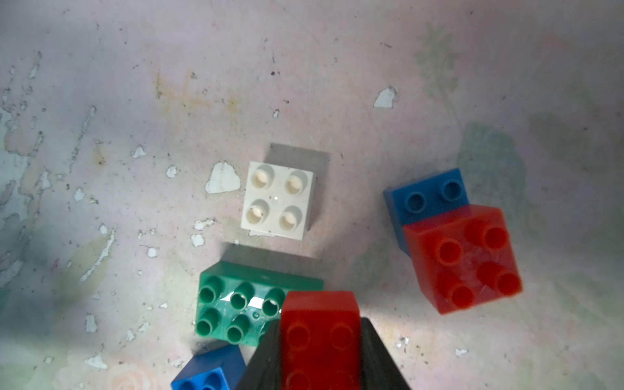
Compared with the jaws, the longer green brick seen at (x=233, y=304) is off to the left.
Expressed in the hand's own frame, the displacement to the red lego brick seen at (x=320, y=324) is zero centimetres right, one centimetre up and one centimetre back.
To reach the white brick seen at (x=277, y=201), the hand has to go left.
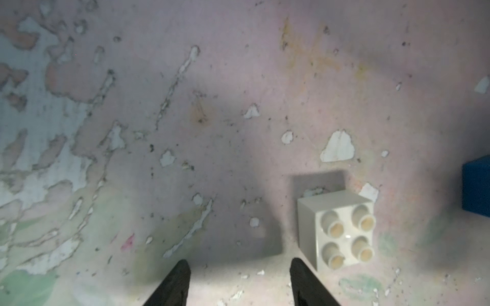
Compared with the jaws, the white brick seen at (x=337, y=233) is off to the right.
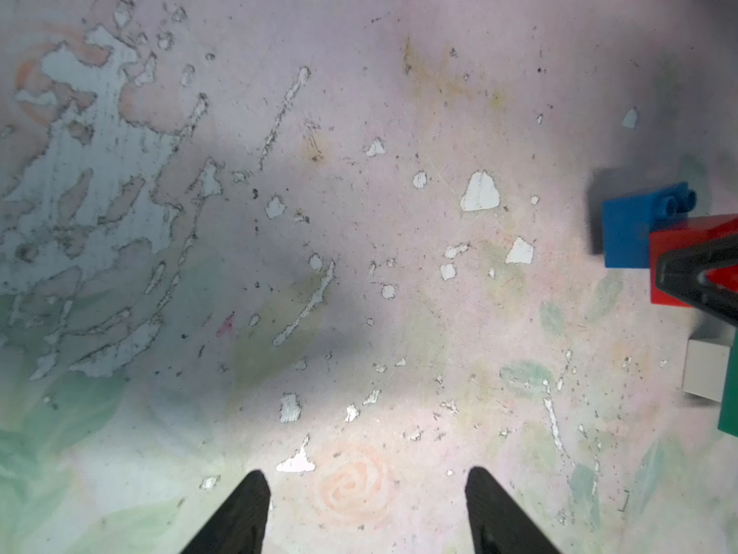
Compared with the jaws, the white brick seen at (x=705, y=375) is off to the right.
